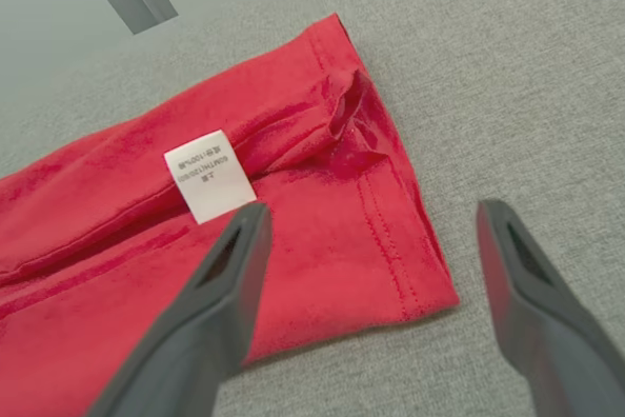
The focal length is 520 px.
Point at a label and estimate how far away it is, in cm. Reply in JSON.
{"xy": [212, 181], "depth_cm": 21.1}
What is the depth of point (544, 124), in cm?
20.8
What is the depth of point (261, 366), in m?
0.181
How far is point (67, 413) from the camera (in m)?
0.183
